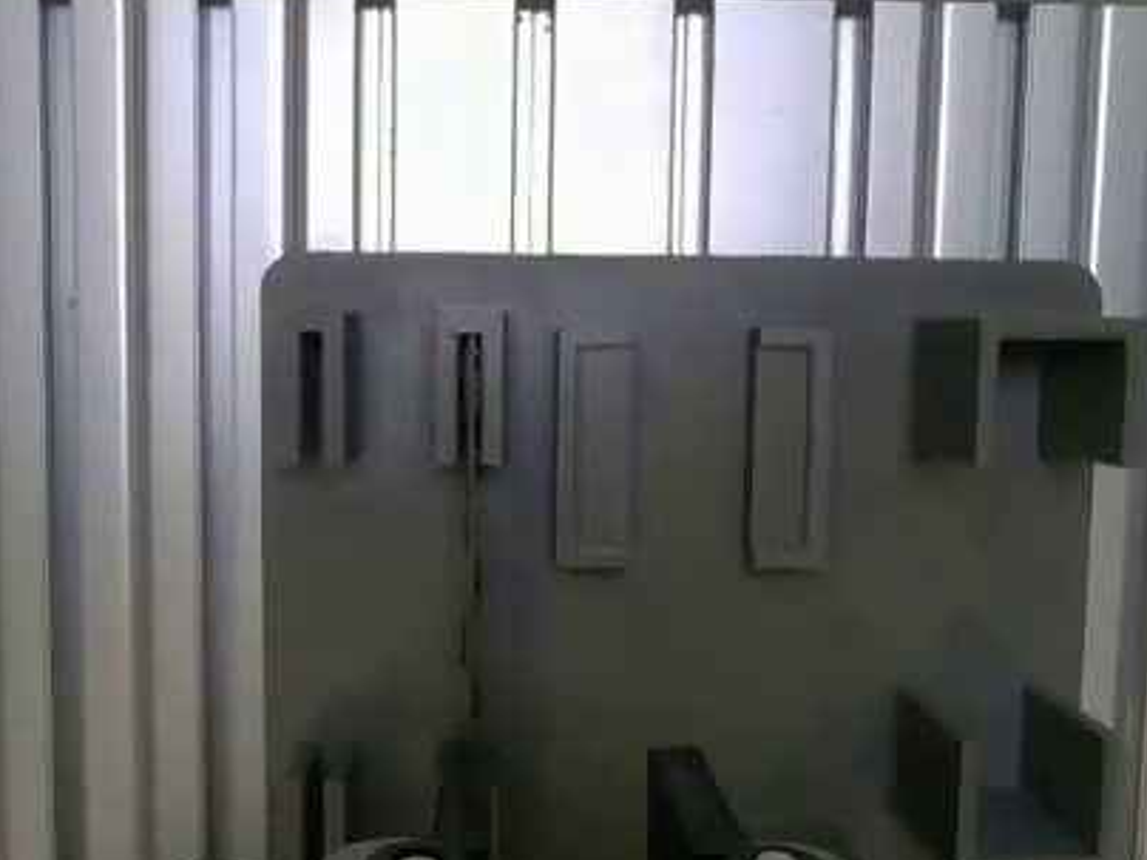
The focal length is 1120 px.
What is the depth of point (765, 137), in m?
0.279
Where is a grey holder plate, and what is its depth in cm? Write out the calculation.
Pixel: (787, 481)
Opposite edges: (268, 664), (1080, 671)
Apparent size = √((1080 - 268)² + (671 - 664)²) = 812 px
Actual size ≈ 20.6 cm
Distance = focal length × actual size / apparent size = 1120 × 20.6 / 812 = 28.4 cm
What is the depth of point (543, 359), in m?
0.275
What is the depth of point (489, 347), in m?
0.252
